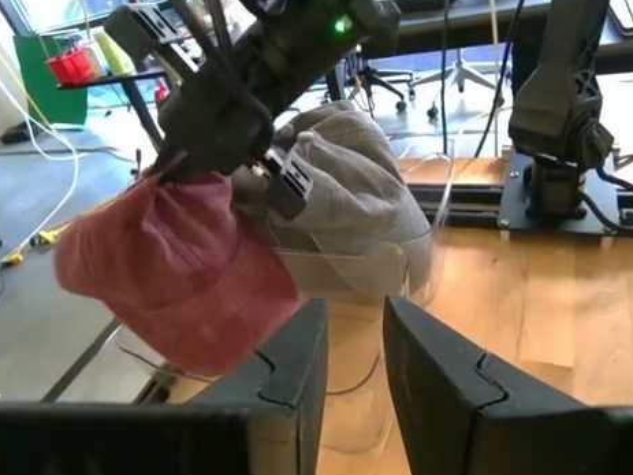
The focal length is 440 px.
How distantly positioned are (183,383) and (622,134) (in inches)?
27.89

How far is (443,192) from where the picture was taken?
62.2 centimetres

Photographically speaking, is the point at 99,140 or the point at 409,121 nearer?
the point at 409,121

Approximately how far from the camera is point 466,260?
21.07 inches

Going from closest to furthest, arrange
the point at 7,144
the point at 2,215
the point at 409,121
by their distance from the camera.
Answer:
1. the point at 409,121
2. the point at 2,215
3. the point at 7,144

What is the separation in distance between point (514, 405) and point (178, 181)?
1.170ft

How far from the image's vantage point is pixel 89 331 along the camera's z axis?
2035 millimetres

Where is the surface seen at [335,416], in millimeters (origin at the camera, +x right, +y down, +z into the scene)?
(18, 170, 416)

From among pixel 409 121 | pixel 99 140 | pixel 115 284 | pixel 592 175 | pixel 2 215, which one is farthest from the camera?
pixel 99 140

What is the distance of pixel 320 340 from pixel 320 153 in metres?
0.379

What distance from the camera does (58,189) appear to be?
342.5 cm

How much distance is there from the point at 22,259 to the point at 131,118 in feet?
6.559

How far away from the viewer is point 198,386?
0.478 metres

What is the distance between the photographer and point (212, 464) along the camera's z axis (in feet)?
0.117

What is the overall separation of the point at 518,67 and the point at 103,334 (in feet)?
6.359

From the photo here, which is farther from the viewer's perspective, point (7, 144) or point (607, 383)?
point (7, 144)

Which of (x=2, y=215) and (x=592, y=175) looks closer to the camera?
(x=592, y=175)

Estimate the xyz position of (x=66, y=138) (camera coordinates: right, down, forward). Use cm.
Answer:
(-246.7, -96.9, 434.7)

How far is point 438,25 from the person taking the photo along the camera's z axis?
2.800ft

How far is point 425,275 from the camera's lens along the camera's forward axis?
46.2cm

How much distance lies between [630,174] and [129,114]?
178.45 inches

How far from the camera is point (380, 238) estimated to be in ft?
1.410

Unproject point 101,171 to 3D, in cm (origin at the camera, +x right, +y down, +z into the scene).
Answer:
(-170.0, -51.9, 349.7)
